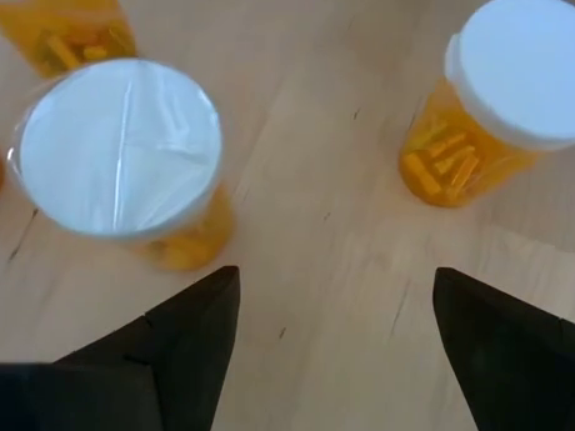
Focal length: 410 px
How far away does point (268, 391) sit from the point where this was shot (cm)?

14.3 cm, roughly.

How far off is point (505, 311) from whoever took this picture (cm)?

The depth is 7.6 cm.

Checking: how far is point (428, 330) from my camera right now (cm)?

Roughly 15.1 cm from the viewpoint.

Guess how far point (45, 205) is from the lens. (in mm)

90 mm or so.

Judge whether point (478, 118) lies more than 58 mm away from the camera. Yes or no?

yes

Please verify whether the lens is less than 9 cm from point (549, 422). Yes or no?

yes

